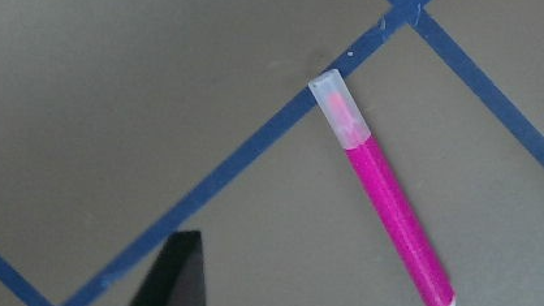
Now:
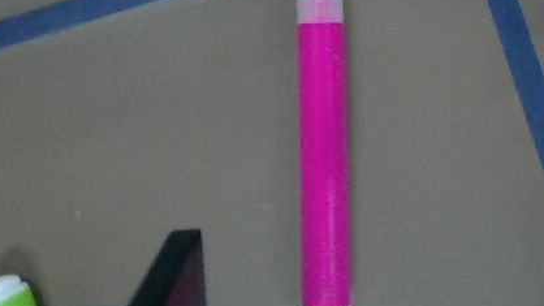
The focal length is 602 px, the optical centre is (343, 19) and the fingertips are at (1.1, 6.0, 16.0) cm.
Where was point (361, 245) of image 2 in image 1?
[444, 255]
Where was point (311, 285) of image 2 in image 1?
[427, 294]
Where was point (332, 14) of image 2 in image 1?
[363, 135]
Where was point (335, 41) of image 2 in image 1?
[372, 150]
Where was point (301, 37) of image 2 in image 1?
[350, 158]
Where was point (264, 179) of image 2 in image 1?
[368, 244]
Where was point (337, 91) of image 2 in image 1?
[390, 182]
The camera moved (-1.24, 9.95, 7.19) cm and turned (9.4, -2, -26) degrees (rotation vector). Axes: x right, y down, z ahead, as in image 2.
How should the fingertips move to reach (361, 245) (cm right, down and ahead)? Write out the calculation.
Match in image 1: (444, 255)
Lens distortion: small
With the camera's turn undone = (444, 255) rotated by (-9.4, 2, 26) degrees = (327, 404)
Parallax in y = 404 − 245 = 159 px
Pixels from centre = 404 − 19 = 385 px
Depth = (focal length × move down − pixels from centre × move ahead) / parallax = (602 × 9.95 − 385 × 7.19) / 159 = (5989.9 − 2768.15) / 159 = 3221.75 / 159 = 20.3 cm
Right of the camera = (x − centre x) × depth / focal length = (361 − 343) × 20.3 / 602 = 0.6 cm
Down from the camera = (y − centre y) × depth / focal length = (245 − 19) × 20.3 / 602 = 7.6 cm
From the fingertips = (right, down, depth) − fingertips = (0.6, 7.6, 20.3) − (1.1, 6.0, 16.0) = (-0.5, 1.6, 4.3) cm
Between the fingers? no
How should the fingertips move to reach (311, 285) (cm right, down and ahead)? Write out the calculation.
Match in image 1: (427, 294)
Lens distortion: small
With the camera's turn undone = (427, 294) rotated by (-9.4, 2, 26) degrees = (291, 437)
Parallax in y = 437 − 285 = 152 px
Pixels from centre = 437 − 19 = 418 px
Depth = (focal length × move down − pixels from centre × move ahead) / parallax = (602 × 9.95 − 418 × 7.19) / 152 = (5989.9 − 3005.42) / 152 = 2984.48 / 152 = 19.6 cm
Right of the camera = (x − centre x) × depth / focal length = (311 − 343) × 19.6 / 602 = -1.0 cm
Down from the camera = (y − centre y) × depth / focal length = (285 − 19) × 19.6 / 602 = 8.7 cm
From the fingertips = (right, down, depth) − fingertips = (-1.0, 8.7, 19.6) − (1.1, 6.0, 16.0) = (-2.1, 2.7, 3.6) cm
Between the fingers? no
